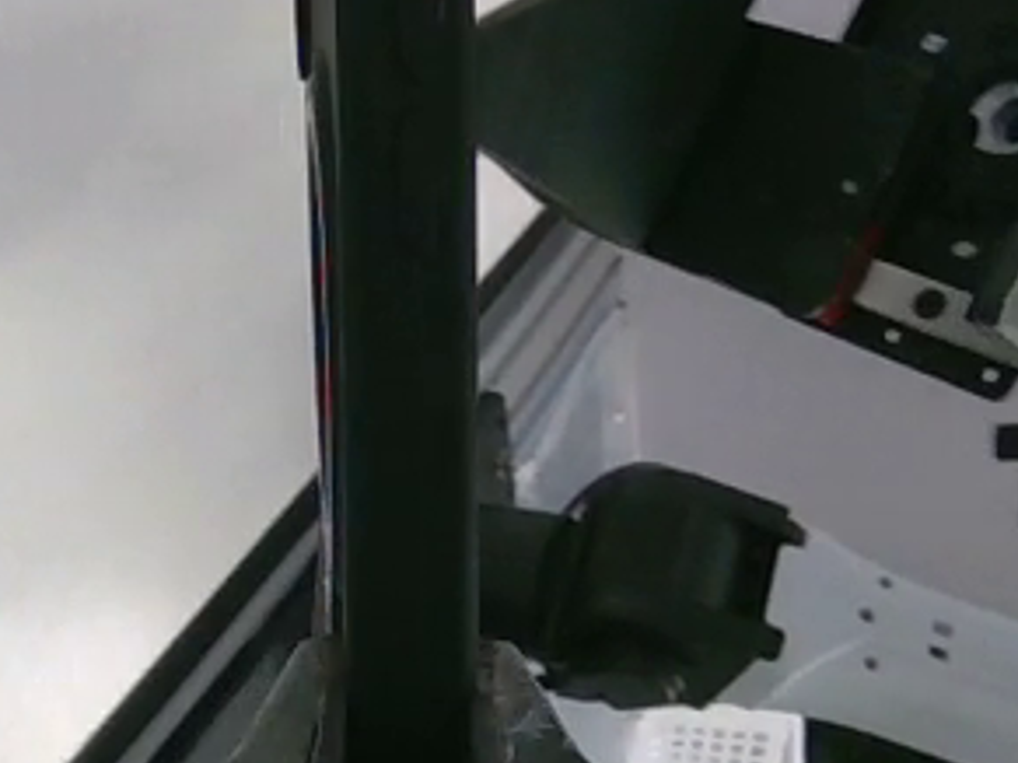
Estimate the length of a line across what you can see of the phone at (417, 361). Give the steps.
Real size ~ 1.3 cm
Opposite edges: (316, 362), (474, 361)
Size in pixels = sqrt((474 - 316)**2 + (362 - 361)**2) = 158 px
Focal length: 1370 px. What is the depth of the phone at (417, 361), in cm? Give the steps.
Distance = focal length * real size / size in pixels = 1370 * 1.3 / 158 = 11.3 cm
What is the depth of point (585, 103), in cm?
23.0
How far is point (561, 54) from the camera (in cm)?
22.1
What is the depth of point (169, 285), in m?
0.411
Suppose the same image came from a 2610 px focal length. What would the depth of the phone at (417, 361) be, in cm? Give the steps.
Distance = focal length * real size / size in pixels = 2610 * 1.3 / 158 = 21.5 cm
